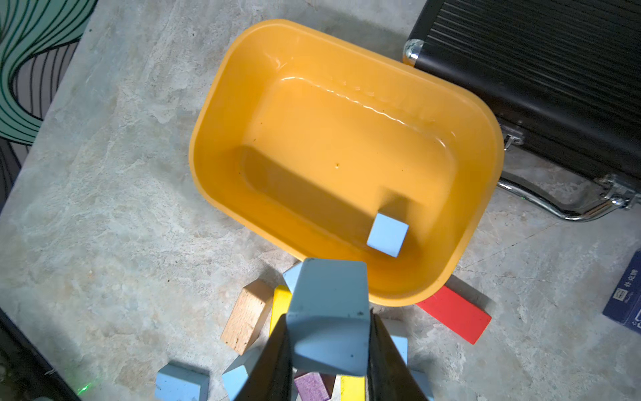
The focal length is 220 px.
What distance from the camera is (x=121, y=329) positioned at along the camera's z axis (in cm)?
29.8

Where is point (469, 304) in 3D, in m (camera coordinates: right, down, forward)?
(0.131, 0.090, 0.205)

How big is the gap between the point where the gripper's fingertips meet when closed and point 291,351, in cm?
1.8

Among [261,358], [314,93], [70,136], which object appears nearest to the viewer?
[261,358]

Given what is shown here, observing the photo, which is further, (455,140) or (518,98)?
(455,140)

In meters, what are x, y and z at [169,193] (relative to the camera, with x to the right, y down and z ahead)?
(-0.201, -0.005, 0.289)

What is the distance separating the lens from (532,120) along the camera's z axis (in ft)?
0.535

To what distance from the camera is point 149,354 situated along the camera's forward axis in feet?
0.946

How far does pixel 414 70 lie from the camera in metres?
0.170

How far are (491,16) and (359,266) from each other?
0.193m

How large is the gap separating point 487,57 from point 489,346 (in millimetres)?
234

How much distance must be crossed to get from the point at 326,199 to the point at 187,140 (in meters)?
0.196

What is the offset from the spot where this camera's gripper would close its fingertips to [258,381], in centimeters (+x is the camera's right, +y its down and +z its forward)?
(-1.9, -0.3, -3.2)

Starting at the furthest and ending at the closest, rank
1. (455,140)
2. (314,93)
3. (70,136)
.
1. (70,136)
2. (314,93)
3. (455,140)

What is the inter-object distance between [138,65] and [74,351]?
0.377 meters

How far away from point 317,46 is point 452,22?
0.105 metres

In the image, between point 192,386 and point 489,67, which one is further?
point 192,386

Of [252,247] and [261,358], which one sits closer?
[261,358]

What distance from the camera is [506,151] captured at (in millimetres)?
215

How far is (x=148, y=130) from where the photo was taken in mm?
299

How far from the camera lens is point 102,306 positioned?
305mm

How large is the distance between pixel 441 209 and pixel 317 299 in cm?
17.9

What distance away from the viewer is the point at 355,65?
192mm

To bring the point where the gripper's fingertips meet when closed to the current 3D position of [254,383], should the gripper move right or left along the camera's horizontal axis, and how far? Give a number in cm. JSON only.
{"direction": "left", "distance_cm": 2.0}

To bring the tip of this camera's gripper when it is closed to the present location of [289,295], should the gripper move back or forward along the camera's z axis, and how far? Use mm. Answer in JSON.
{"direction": "forward", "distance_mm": 143}

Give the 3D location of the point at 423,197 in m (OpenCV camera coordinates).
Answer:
(0.097, -0.001, 0.224)

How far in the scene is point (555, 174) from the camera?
0.207m
